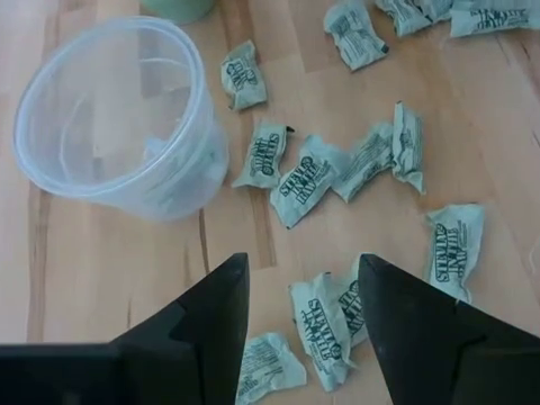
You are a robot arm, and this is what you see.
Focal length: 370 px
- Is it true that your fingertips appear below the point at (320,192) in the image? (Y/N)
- Y
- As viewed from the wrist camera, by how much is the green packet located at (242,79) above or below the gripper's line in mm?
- up: 53 millimetres
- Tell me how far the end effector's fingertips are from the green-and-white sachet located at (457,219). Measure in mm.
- ~132 millimetres
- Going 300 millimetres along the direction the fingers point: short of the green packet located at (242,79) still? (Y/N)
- N
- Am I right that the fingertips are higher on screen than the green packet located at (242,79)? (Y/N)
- N
